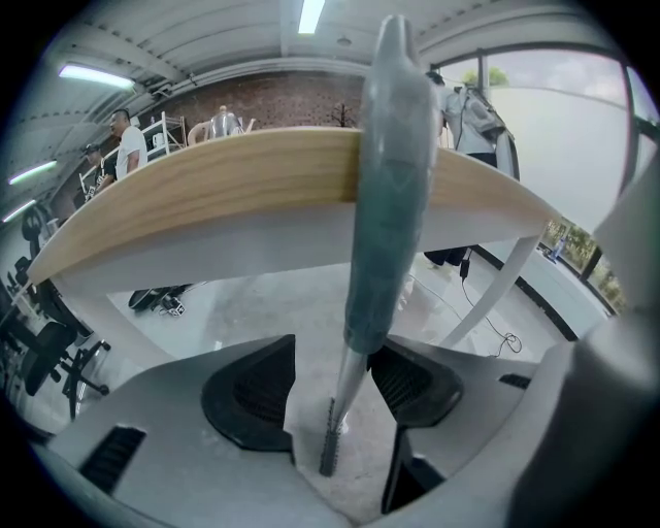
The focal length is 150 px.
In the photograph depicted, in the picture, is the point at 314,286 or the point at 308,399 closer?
the point at 308,399

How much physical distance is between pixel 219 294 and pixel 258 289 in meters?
0.258

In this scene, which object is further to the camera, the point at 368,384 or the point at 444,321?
the point at 444,321

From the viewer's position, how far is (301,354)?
603 millimetres

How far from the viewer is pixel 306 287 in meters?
0.920

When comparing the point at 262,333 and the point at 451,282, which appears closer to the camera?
the point at 262,333

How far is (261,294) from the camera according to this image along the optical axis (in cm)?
86.1

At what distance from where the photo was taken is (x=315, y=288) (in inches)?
35.93

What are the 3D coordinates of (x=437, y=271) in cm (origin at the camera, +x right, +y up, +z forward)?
(81.6, -6.3, 105.1)

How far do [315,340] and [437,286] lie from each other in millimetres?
863

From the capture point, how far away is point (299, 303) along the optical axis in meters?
0.821

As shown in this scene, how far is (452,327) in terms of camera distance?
2.234 feet

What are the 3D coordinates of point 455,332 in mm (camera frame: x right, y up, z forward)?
(472, -263, 469)

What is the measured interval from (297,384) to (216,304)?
64.2cm

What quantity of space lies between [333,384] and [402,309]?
0.520 metres

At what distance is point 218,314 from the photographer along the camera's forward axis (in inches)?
28.50

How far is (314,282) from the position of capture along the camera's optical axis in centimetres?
95.6
